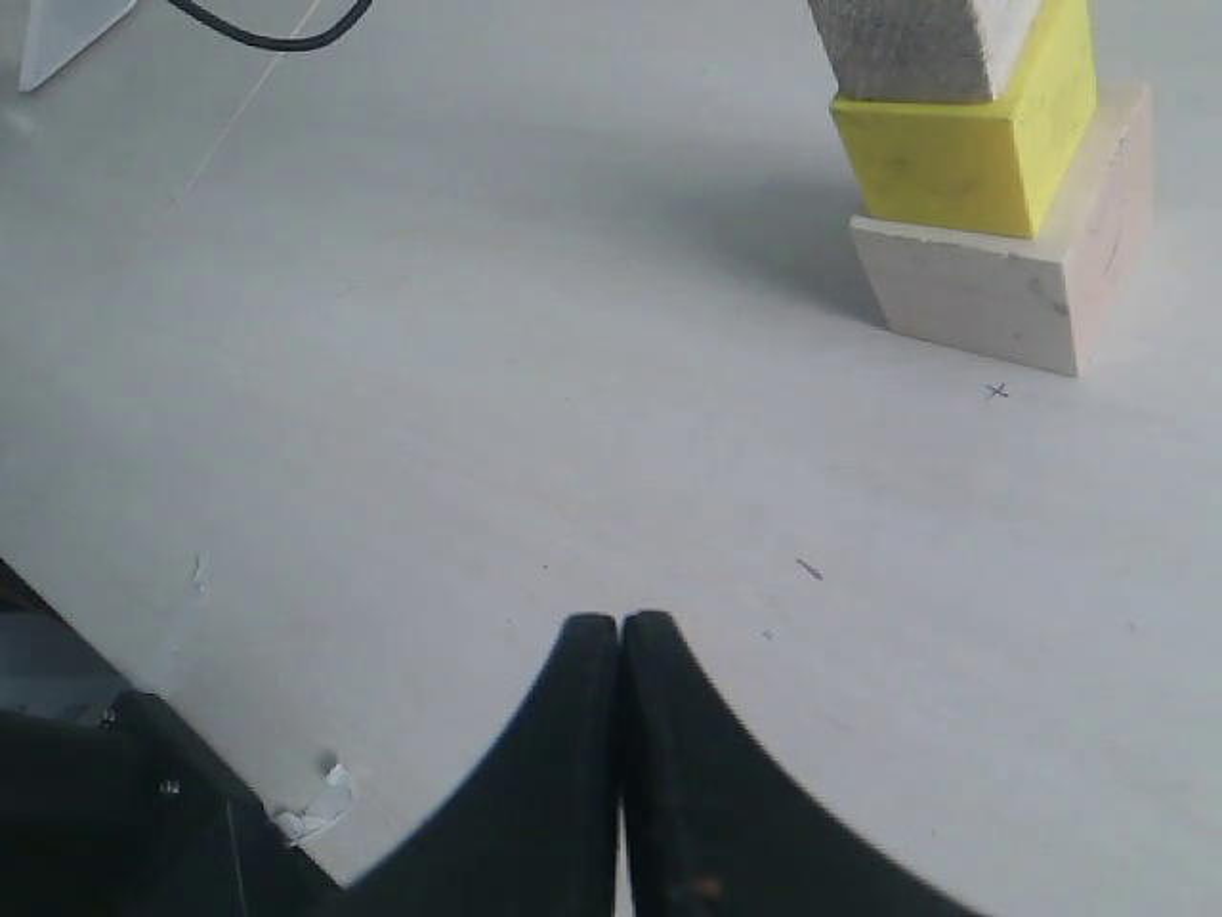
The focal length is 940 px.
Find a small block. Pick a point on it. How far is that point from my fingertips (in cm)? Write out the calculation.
Where the fingertips would meet: at (620, 685), depth ≈ 12.0 cm
Small block: at (892, 48), depth ≈ 28.5 cm
Forward = object depth − fingertip depth = 28.5 − 12.0 = 16.5 cm
Right of the fingertips ≈ 8.4 cm
Down from the fingertips ≈ -14.5 cm
Distance = √(forward² + right² + down²) = √(16.5² + 8.4² + (-14.5)²) = 23.5 cm
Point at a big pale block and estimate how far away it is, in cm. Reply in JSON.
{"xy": [1020, 300], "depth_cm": 35.0}
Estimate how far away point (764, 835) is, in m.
0.070
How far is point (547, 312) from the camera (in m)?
0.538
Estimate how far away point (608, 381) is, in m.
0.493
